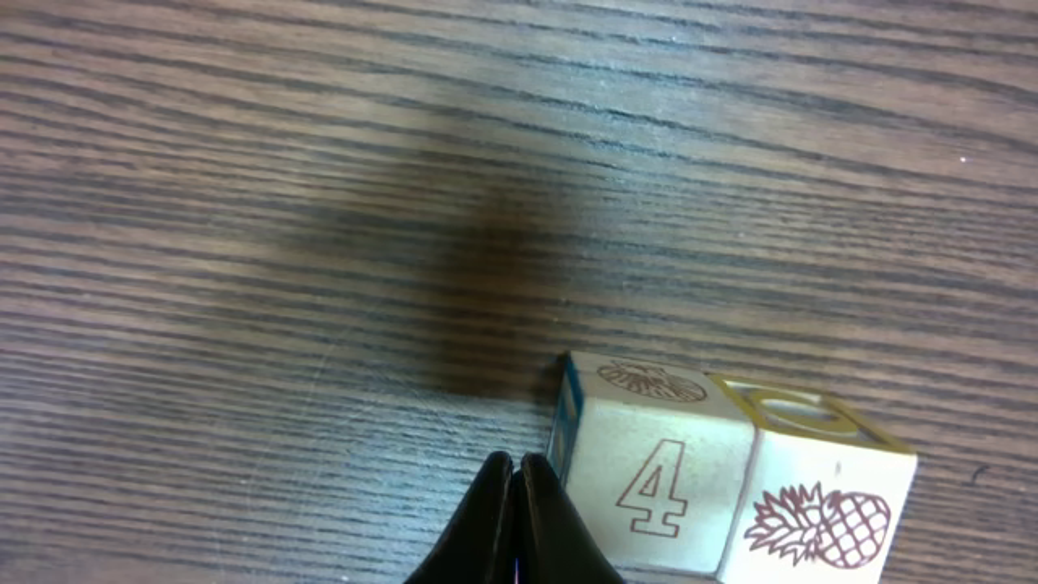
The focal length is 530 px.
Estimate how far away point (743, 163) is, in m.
0.11
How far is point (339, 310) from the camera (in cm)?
11.6
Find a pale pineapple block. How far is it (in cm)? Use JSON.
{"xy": [831, 472], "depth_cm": 8.9}
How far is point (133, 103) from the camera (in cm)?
10.9
